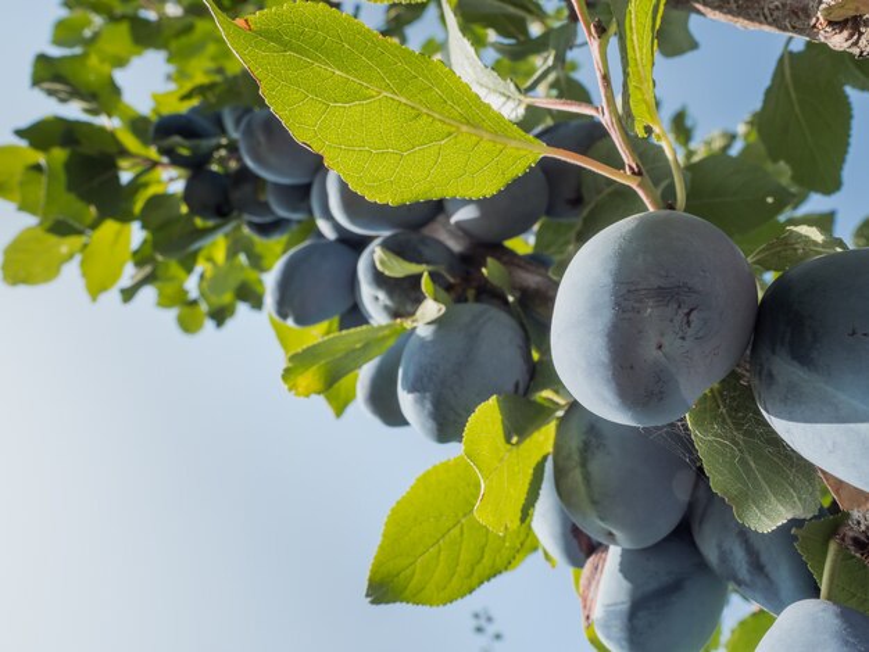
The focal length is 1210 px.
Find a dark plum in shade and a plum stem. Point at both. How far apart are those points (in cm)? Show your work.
Dark plum in shade: at (651, 316), depth ≈ 21.3 cm
Plum stem: at (830, 569), depth ≈ 23.1 cm
Offset in the image plane ≈ 6.1 cm
Depth offset = 23.1 - 21.3 = 1.8 cm
Straight-line distance = √(offset in the image plane² + depth offset²) = √(6.1² + 1.8²) = 6.4 cm
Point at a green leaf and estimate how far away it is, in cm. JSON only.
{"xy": [440, 541], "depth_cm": 29.1}
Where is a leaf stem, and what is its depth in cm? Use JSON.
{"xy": [673, 168], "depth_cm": 24.7}
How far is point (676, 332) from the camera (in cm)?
21.2
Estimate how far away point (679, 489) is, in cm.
26.4
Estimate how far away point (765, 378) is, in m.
0.218
